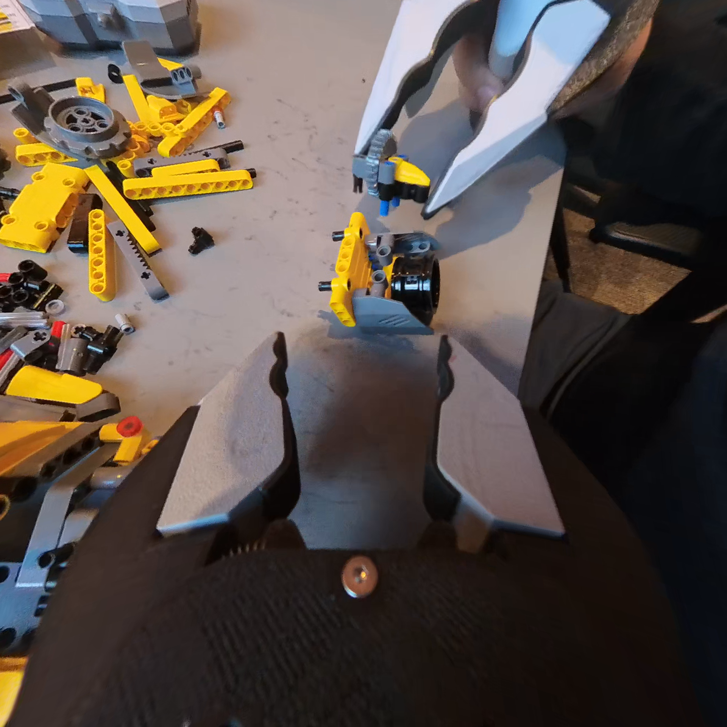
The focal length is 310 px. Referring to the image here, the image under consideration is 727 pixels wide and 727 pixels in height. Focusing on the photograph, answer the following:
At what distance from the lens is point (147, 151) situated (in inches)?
7.79

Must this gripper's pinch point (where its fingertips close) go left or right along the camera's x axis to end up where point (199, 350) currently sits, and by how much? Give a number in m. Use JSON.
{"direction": "left", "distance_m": 0.086}

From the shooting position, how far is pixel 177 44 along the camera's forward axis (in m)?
0.22

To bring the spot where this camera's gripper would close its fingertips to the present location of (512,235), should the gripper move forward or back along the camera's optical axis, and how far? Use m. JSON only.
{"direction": "forward", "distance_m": 0.055}

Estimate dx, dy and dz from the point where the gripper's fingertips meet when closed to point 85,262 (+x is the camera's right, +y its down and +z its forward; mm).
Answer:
(-153, -41, 16)

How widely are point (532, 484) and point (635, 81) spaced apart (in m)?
0.29

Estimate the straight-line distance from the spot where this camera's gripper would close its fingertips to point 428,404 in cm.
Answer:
5.2

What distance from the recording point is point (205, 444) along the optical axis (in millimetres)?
78

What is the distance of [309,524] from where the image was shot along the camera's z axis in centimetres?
13.8

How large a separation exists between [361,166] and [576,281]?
3.869ft

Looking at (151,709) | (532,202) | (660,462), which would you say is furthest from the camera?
(532,202)

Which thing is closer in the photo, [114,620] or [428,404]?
[114,620]

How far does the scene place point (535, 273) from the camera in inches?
7.81

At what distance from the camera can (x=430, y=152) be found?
0.23 m

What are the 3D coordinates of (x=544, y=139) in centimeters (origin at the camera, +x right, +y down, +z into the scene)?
(14.5, -18.0, 24.5)

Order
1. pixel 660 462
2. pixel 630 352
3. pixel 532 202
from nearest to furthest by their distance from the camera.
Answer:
pixel 660 462, pixel 532 202, pixel 630 352

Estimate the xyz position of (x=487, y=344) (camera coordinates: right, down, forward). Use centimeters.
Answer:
(7.2, -1.1, 17.8)

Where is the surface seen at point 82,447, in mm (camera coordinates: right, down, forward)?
(-106, 32, 115)

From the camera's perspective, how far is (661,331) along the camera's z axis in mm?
263

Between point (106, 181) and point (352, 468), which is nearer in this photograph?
point (352, 468)

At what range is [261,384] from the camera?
0.321 feet

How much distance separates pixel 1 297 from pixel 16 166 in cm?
9.9

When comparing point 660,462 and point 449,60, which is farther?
point 449,60

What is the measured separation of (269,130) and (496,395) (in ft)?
0.79

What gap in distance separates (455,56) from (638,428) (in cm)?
27.1

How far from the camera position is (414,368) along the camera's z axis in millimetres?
168
